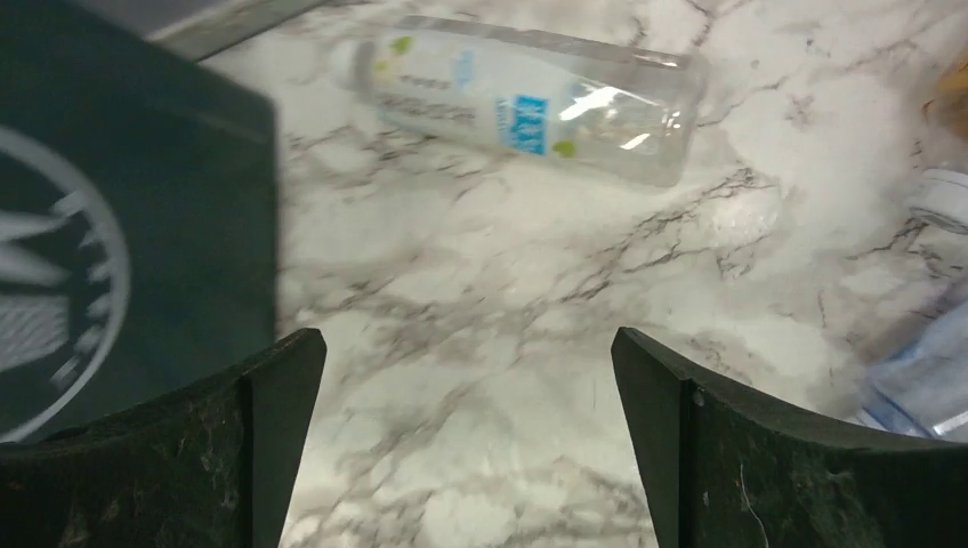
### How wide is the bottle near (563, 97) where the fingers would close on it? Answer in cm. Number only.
5.8

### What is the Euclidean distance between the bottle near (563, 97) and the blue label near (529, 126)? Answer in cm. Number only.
2.2

